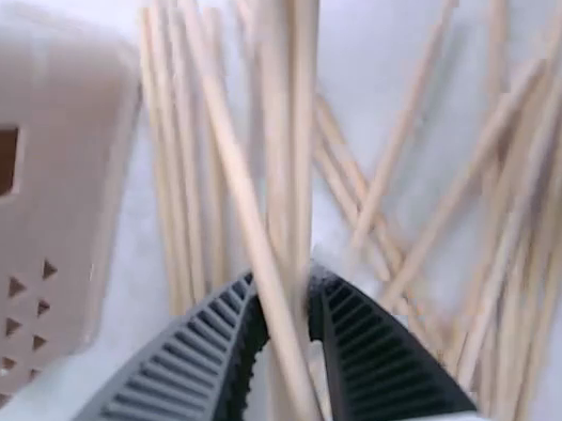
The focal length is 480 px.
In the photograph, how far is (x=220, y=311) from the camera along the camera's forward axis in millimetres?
112

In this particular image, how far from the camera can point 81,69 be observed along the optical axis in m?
0.165

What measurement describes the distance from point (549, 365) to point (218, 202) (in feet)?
0.468

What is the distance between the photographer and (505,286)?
0.179 meters

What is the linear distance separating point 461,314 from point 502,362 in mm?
24

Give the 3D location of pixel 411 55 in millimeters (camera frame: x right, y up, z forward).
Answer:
(46, 54, 166)

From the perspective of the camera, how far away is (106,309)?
0.230 metres

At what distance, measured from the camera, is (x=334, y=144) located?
7.03 inches

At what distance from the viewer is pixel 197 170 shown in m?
0.197

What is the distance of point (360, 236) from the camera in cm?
18.7

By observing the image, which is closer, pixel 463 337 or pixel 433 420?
pixel 433 420

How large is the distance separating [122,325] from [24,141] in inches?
4.23

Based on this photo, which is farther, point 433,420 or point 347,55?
point 347,55

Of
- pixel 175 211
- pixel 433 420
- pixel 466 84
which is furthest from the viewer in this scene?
pixel 175 211

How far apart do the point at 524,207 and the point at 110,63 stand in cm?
15.8

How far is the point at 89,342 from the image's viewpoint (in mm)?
235

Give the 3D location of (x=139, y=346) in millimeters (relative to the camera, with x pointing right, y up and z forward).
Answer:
(-65, -63, 230)
